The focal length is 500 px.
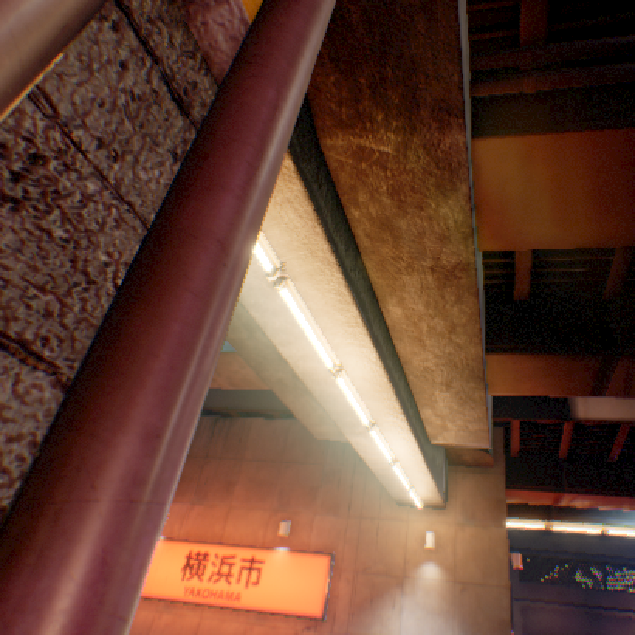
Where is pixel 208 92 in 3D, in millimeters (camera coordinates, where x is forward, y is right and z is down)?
(1544, -334, -709)

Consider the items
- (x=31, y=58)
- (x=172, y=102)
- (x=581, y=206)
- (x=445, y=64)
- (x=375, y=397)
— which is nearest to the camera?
(x=31, y=58)

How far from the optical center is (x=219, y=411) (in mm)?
21599

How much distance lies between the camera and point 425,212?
17.4 ft

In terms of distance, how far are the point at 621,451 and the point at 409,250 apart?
54.9ft

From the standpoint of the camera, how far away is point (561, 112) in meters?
5.10

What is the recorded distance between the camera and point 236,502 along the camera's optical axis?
17997mm

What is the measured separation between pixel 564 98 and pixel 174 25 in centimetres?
532

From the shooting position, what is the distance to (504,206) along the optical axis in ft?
20.0

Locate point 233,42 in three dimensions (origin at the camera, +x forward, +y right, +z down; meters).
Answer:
(1.55, -0.26, -0.88)

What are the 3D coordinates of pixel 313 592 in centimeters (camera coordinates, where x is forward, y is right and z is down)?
(1566, 4, 791)

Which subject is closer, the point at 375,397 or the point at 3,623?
the point at 3,623

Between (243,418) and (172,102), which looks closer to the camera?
(172,102)

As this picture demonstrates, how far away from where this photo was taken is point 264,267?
5662 mm

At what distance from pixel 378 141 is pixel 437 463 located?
36.1 ft

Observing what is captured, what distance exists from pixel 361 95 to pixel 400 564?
14.6 metres

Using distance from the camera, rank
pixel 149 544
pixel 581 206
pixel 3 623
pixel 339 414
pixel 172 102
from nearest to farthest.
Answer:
pixel 3 623 → pixel 149 544 → pixel 172 102 → pixel 581 206 → pixel 339 414

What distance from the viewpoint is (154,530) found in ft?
2.59

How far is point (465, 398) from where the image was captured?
9.65 metres

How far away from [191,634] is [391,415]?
1140 centimetres

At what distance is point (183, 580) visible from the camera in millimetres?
17107

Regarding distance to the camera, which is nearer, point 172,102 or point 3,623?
point 3,623

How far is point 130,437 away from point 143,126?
0.84 m
